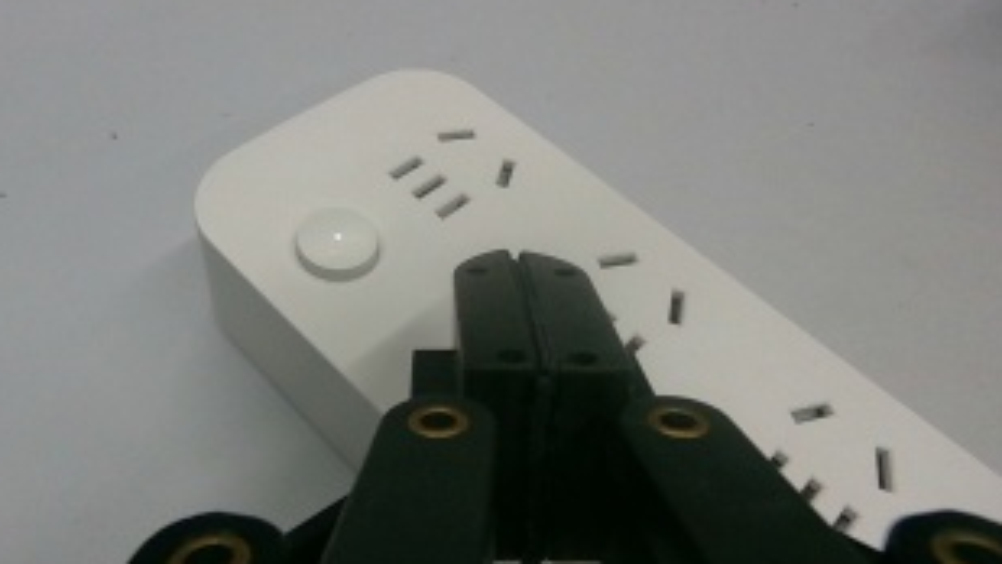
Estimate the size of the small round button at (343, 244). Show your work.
True span ≈ 1.4 cm
Edge pixels: (296, 244), (377, 244)
Span in pixels = 377 - 296 = 81 px
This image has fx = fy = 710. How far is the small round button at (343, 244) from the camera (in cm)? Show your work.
Distance from the camera = focal length · true span / span in pixels = 710 · 1.4 / 81 = 12.3 cm
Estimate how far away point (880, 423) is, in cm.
11.9
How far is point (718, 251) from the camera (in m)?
0.178
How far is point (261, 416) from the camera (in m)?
0.141
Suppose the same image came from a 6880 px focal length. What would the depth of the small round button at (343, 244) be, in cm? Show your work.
Distance from the camera = focal length · true span / span in pixels = 6880 · 1.4 / 81 = 118.9 cm
